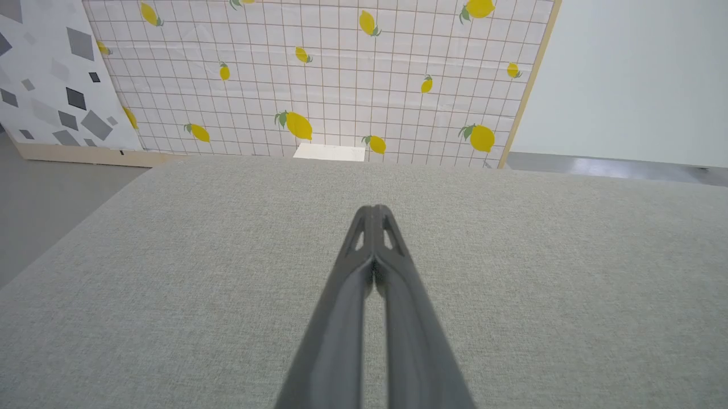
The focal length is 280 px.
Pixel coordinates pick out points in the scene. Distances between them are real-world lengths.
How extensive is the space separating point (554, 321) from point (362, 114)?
77.6cm

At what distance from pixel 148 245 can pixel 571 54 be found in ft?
3.996

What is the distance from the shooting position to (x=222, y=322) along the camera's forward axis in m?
0.206

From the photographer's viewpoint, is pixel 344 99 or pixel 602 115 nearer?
pixel 344 99

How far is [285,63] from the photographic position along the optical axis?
0.808 meters

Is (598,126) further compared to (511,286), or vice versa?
(598,126)

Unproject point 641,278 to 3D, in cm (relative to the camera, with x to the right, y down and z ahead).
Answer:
(25.8, 7.8, 24.6)

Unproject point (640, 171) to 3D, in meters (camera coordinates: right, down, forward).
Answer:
(1.171, -0.096, 1.128)

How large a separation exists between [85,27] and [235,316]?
3.486ft

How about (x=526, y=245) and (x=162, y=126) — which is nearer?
(x=526, y=245)

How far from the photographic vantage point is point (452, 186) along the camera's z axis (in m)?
0.371

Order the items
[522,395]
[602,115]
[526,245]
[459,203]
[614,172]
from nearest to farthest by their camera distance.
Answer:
1. [522,395]
2. [526,245]
3. [459,203]
4. [602,115]
5. [614,172]

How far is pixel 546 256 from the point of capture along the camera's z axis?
0.877 ft

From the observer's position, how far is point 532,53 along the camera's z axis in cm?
75.6

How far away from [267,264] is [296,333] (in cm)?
7.4

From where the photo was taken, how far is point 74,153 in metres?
1.032

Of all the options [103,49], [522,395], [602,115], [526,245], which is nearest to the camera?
[522,395]

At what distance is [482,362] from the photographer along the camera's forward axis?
18.6 cm

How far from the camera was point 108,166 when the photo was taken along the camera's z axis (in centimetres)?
106.4

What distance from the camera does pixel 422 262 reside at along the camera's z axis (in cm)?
25.8

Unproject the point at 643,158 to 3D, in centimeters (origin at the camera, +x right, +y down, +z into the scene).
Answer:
(115.7, -14.5, 110.1)

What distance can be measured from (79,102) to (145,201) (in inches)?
37.38

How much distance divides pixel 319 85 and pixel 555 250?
29.83 inches
